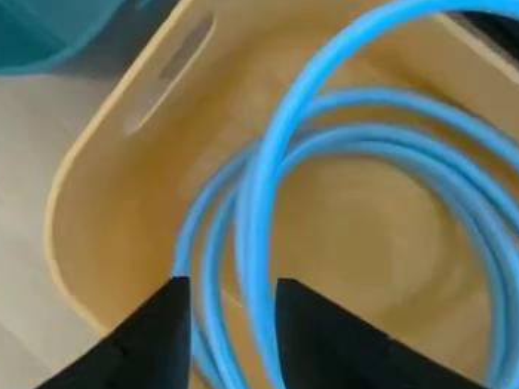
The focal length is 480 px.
Is the light blue coil at (485, 210) in the direction the gripper goes when it moves left in the camera image? no
To remove the part of the bin at (369, 241) from the shot by discarding one half, left or right, which half goes? right
